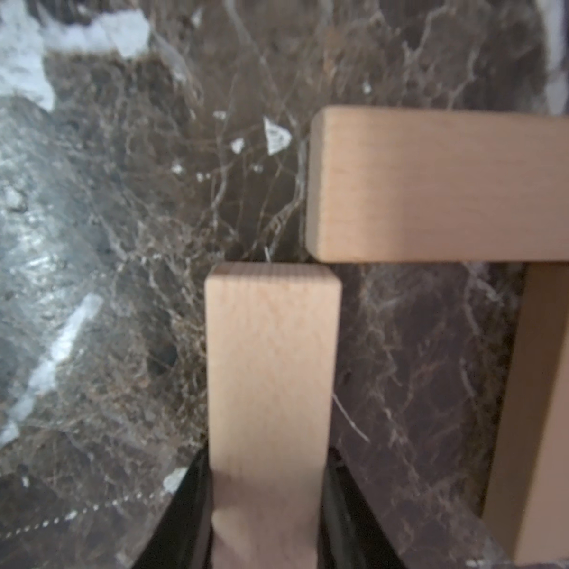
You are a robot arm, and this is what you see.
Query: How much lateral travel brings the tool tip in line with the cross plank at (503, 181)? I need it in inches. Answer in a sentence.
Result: With respect to the gripper tips, the lateral displacement of the cross plank at (503, 181) is 2.0 in to the right.
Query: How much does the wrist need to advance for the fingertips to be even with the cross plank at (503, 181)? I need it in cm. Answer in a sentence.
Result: The forward distance from the fingertips along the gripper's pointing direction to the cross plank at (503, 181) is 0.8 cm.
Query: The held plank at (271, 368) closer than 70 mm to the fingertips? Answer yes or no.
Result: Yes
